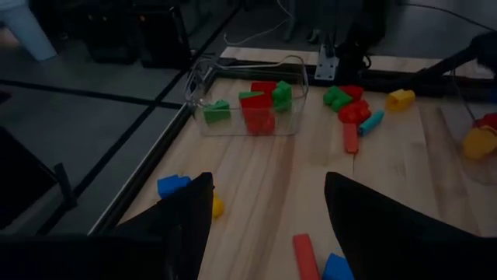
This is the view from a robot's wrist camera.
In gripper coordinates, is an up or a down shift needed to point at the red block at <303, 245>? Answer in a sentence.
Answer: For pointing at the red block at <303, 245>, the required vertical shift in the end effector's frame is down.
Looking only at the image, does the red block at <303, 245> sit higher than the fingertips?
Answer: No.
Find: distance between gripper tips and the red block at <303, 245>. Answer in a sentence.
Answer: The distance separating the red block at <303, 245> from the fingertips is 30.5 centimeters.
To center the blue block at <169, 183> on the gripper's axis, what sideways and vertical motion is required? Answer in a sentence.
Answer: The in-plane displacement from the gripper axis to the blue block at <169, 183> amounts to 15.7 centimeters to the left and 17.0 centimeters down.
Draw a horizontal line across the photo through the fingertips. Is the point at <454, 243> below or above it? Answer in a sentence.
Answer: The point at <454, 243> appears below the fingertips in the photo.
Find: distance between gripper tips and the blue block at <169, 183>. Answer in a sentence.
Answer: The distance separating the blue block at <169, 183> from the fingertips is 38.1 centimeters.
